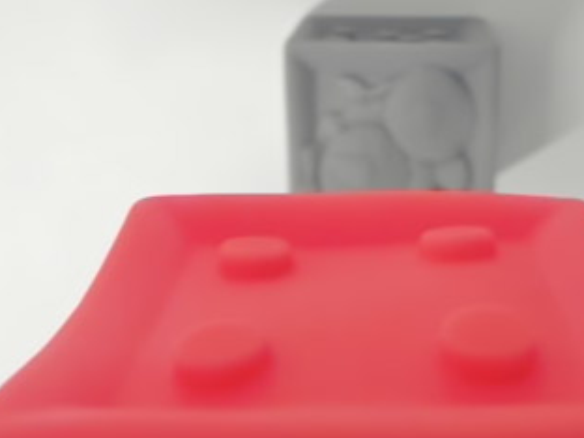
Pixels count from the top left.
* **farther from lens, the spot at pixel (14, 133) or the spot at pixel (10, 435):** the spot at pixel (14, 133)
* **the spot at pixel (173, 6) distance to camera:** 28.5 cm
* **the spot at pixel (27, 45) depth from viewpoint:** 29.3 cm
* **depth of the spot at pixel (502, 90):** 28.3 cm
